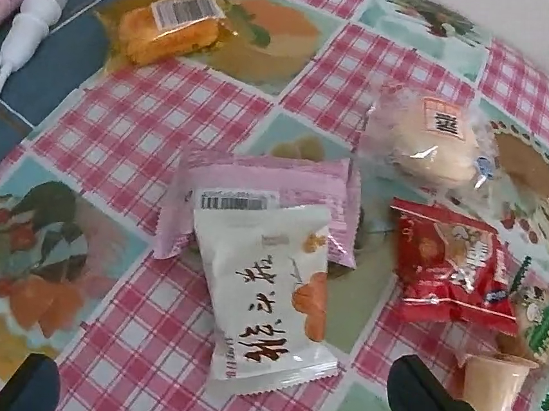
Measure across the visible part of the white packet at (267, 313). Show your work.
Physical size ≈ 8.4 cm
Opposite edges: (261, 210), (272, 389)
Size in pixels = √((272 - 261)² + (389 - 210)²) = 179 px
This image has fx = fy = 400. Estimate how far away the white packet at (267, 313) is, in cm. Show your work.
Depth = focal length × physical size / size in pixels = 400 × 8.4 / 179 = 18.8 cm
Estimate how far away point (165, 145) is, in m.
0.240
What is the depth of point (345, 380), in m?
0.183
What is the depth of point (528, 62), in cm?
26.3
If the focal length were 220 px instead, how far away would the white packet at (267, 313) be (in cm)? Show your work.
Depth = focal length × physical size / size in pixels = 220 × 8.4 / 179 = 10.3 cm
